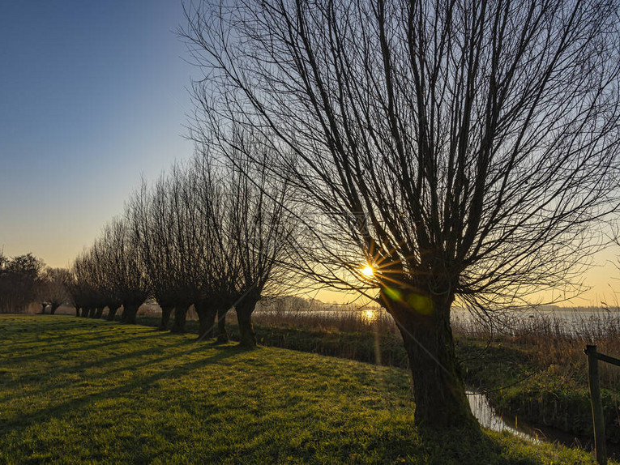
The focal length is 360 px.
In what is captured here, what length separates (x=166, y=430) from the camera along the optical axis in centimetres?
531

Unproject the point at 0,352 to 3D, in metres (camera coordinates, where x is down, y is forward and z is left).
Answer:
(4.10, 12.36, 10.56)

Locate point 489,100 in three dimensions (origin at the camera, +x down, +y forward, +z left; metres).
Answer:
(-1.33, 3.67, -1.80)

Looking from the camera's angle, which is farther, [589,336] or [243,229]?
[243,229]

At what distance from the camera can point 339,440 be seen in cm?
469

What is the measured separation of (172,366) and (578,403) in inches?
394

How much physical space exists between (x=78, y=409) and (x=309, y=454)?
440 centimetres

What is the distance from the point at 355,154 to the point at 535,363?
34.1ft

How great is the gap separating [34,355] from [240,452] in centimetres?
1130

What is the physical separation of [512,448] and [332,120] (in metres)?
4.34

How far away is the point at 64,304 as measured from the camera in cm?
6494

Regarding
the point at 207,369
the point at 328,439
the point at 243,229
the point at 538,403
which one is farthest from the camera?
the point at 243,229

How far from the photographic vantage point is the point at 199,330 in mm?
19109

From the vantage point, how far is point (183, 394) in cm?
733

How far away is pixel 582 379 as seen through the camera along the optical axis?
28.8 ft

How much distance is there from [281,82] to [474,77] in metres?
2.05

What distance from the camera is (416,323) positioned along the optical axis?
4598 mm

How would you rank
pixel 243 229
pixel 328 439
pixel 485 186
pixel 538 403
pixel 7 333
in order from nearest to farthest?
pixel 485 186, pixel 328 439, pixel 538 403, pixel 243 229, pixel 7 333

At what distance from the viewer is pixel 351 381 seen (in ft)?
29.5

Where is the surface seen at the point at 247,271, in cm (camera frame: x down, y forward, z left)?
(156, 1447, 248)

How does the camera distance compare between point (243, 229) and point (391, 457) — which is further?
point (243, 229)

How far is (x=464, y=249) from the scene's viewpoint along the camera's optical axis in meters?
4.08
